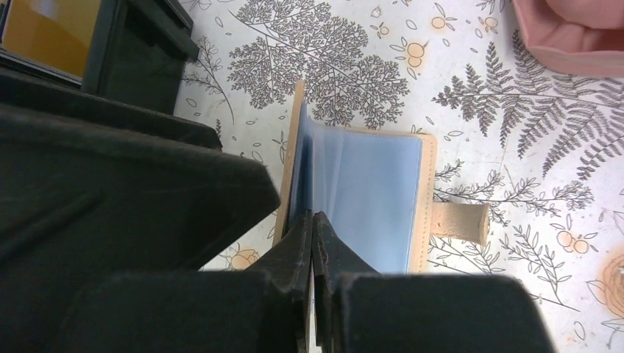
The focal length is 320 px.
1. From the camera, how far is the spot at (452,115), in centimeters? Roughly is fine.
20 centimeters.
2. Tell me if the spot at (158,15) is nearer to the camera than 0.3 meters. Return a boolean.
True
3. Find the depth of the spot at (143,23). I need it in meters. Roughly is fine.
0.16 meters.
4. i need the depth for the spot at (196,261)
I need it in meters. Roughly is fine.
0.07 meters.
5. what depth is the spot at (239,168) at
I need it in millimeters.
67 millimeters.
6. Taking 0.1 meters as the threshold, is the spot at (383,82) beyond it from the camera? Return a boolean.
True
